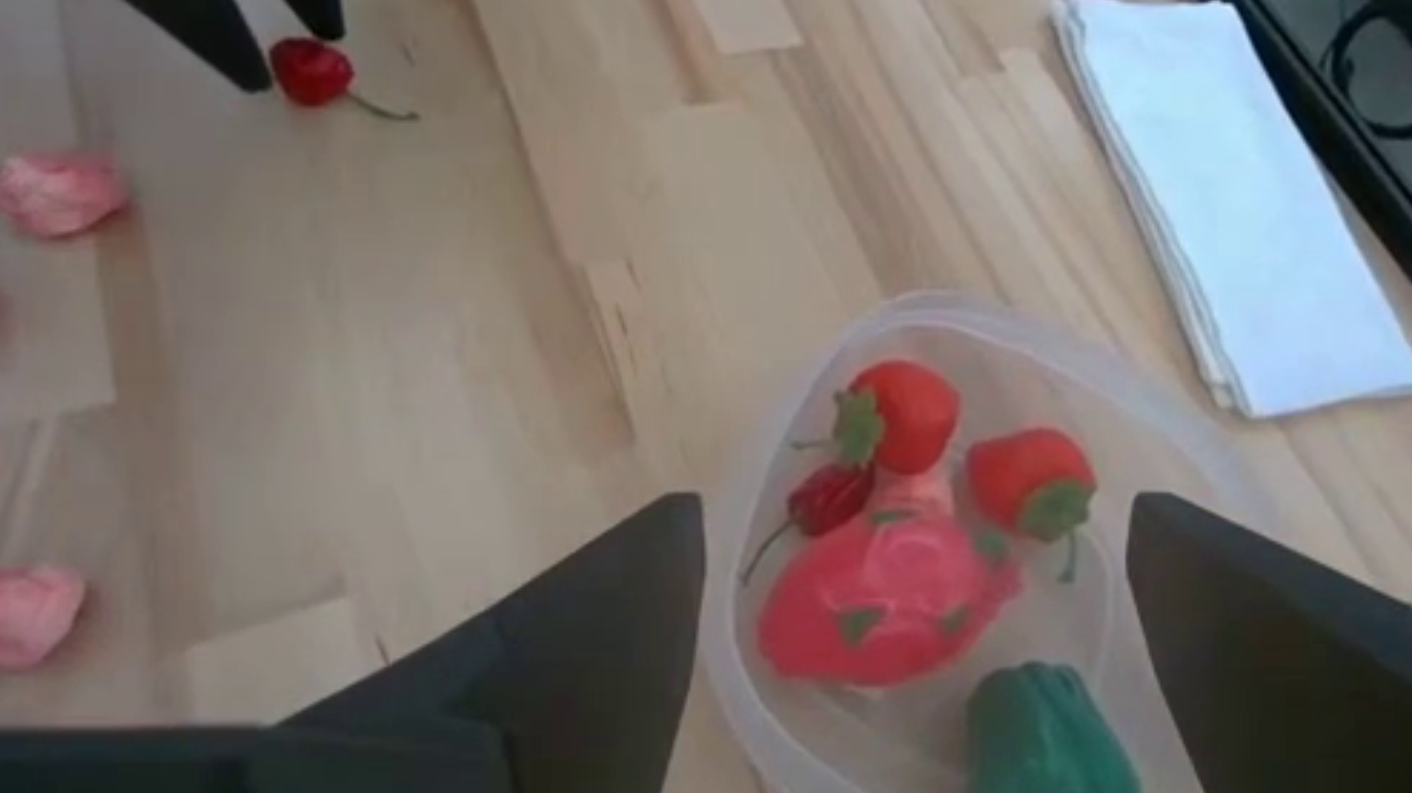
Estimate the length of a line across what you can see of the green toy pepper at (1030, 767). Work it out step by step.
Real size ≈ 4.3 cm
Edges: (969, 767), (1129, 767)
Apparent size = 1129 − 969 = 160 px
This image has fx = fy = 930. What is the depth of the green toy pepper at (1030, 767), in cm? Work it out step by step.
Distance = focal length × real size / apparent size = 930 × 4.3 / 160 = 25.0 cm
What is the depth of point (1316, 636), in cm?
7.2
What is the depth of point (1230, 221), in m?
0.425
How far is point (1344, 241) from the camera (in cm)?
44.1
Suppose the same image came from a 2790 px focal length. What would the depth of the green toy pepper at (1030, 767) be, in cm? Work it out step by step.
Distance = focal length × real size / apparent size = 2790 × 4.3 / 160 = 75.0 cm
